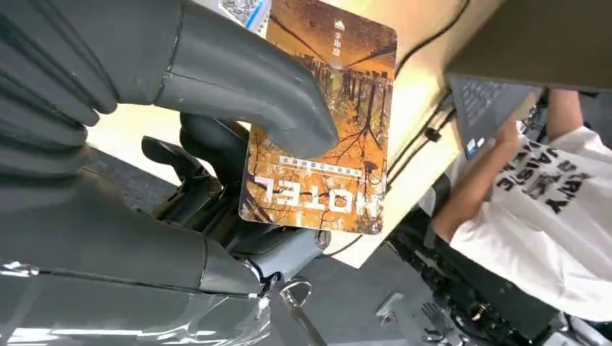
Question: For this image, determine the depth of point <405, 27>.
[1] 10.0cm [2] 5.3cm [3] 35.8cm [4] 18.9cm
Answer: [3]

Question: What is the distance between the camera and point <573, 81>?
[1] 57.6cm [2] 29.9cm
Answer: [2]

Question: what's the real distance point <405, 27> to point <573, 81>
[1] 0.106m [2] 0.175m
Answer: [2]

